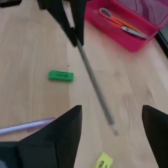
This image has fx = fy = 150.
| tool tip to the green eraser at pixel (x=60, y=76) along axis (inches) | 7.4 |
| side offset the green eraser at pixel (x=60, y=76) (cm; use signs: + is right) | -8.2 |
